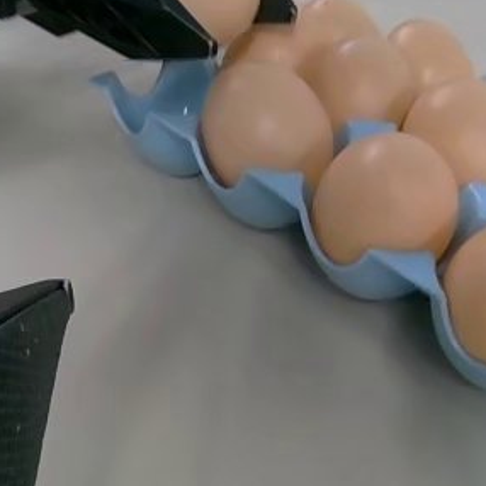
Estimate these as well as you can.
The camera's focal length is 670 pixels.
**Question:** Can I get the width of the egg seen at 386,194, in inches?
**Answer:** About 1.6 inches.

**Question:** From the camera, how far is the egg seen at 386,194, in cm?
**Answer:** About 18.3 centimetres.

